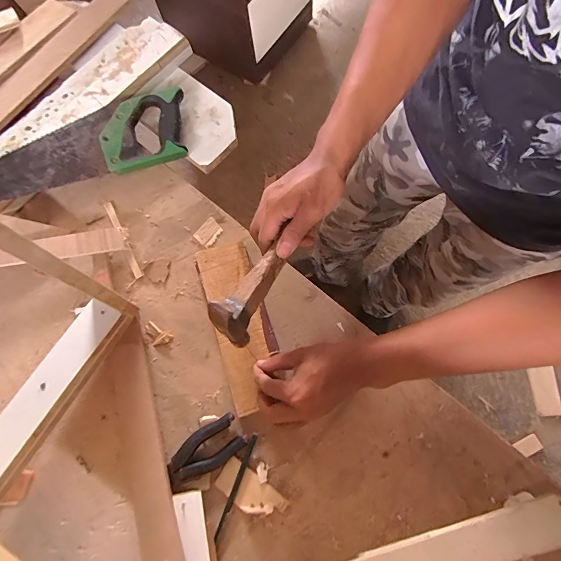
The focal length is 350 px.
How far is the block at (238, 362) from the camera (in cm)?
48.1
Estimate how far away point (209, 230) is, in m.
0.536
